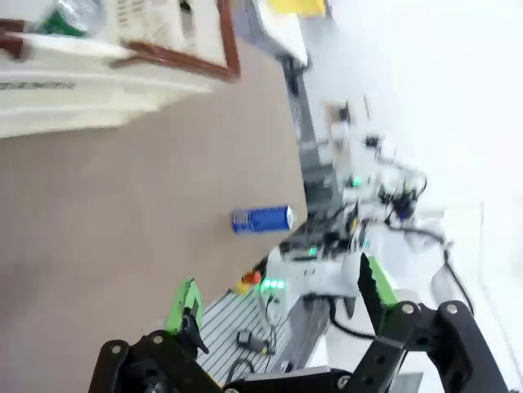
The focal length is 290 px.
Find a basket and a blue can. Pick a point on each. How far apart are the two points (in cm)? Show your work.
Basket: pixel (99, 66), depth ≈ 16.5 cm
Blue can: pixel (261, 219), depth ≈ 60.7 cm
Offset across the image ≈ 15.9 cm
Depth offset = 60.7 − 16.5 = 44.2 cm
Distance = √(offset across the image² + depth offset²) = √(15.9² + 44.2²) = 47.0 cm
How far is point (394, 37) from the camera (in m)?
3.382
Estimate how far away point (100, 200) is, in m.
0.346
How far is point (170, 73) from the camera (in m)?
0.222
